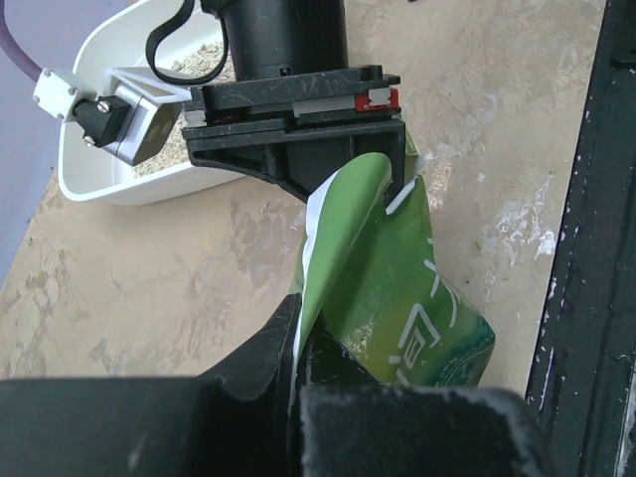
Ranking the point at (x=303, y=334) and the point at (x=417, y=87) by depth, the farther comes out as the point at (x=417, y=87).
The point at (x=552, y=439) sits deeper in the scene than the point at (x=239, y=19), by 117 mm.
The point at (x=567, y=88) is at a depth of 350 mm.
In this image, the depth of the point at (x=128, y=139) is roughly 196 mm.
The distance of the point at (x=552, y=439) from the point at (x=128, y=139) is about 344 mm.
